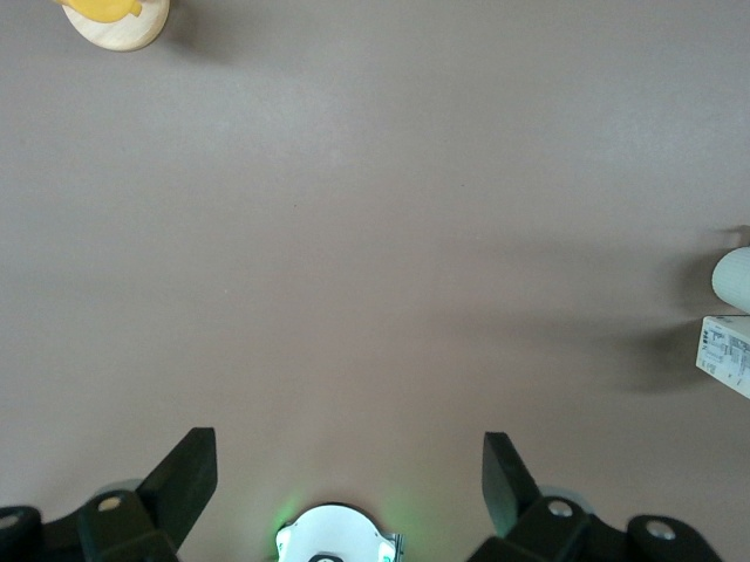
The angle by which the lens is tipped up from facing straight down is 14 degrees.
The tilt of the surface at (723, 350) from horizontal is 87 degrees.
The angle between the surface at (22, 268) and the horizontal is 0 degrees.
